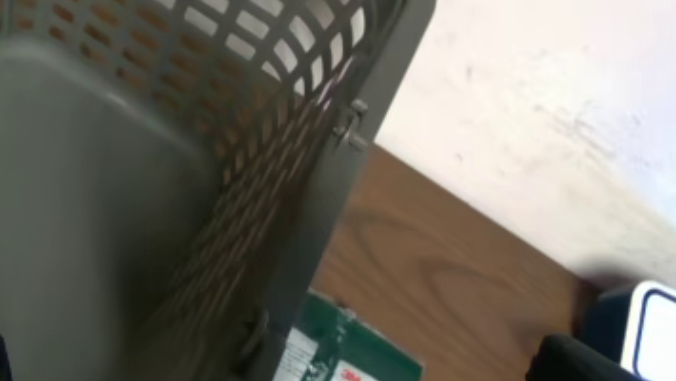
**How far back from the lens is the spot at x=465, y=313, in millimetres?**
604mm

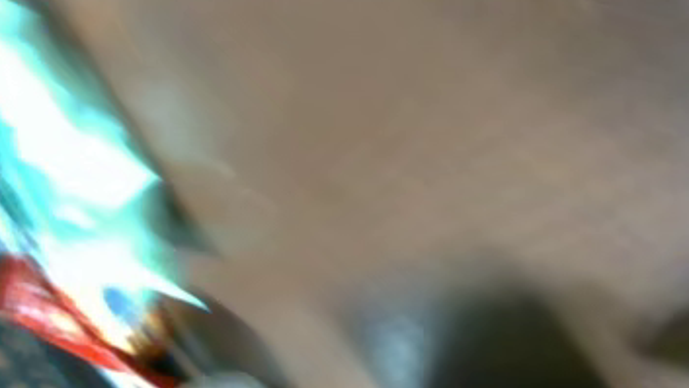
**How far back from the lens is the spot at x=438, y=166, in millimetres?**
115mm

